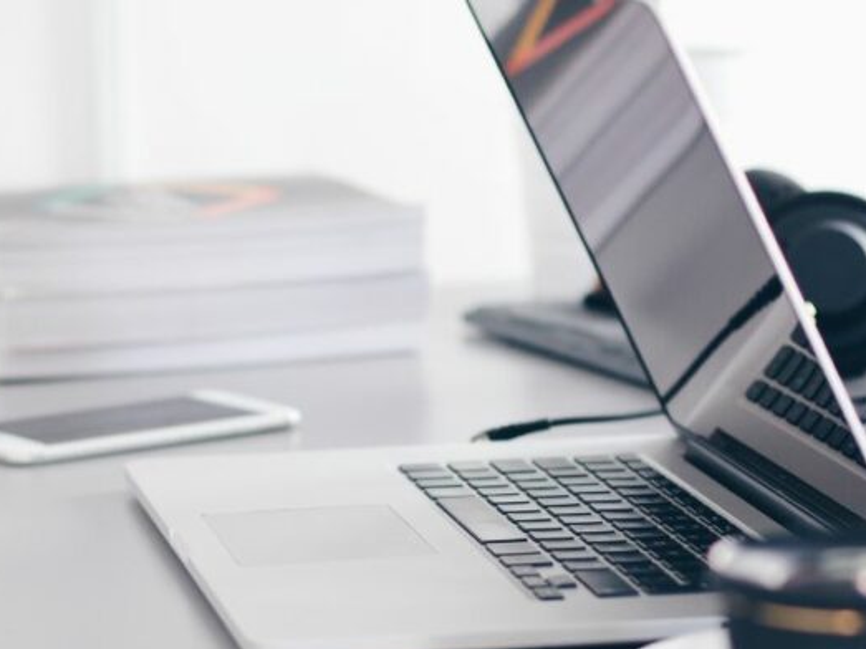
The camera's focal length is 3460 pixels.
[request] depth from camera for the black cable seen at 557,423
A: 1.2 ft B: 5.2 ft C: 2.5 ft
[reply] B
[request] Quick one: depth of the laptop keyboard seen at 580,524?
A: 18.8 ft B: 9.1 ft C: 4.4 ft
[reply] C
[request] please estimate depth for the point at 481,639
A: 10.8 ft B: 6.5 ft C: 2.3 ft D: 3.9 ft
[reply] D
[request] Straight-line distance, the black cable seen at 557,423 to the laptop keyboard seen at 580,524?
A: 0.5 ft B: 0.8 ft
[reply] B
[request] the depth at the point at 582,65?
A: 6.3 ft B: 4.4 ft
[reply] B
